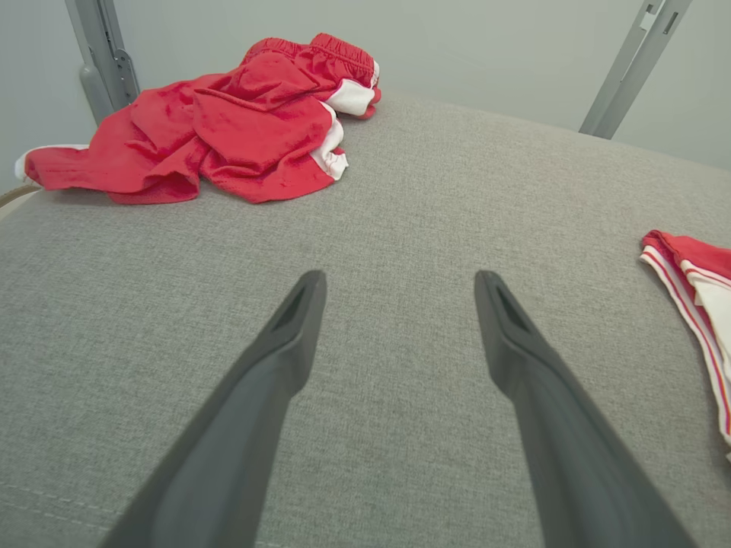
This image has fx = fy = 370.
[request] closer to camera: the spot at pixel (622,109) or the spot at pixel (603,437)?
[reply] The spot at pixel (603,437).
[request] The spot at pixel (567,90) or the spot at pixel (394,479): which one is nearer the camera?
[reply] The spot at pixel (394,479).
[request] Quick check: how far is the spot at pixel (553,363) from the spot at pixel (567,90) in centimeters?
[reply] About 79.9 centimetres.
[request] Which is nearest the camera out of the spot at pixel (553,363) and the spot at pixel (516,219)?
[reply] The spot at pixel (553,363).
[request] What's the z-distance of the spot at pixel (541,82) from the camera in centimeters?
[reply] About 68.0 centimetres.
[request] Estimate the distance that separates the spot at pixel (516,219) and the spot at pixel (603,437). (Unit: centimeters)
[reply] About 24.4 centimetres.
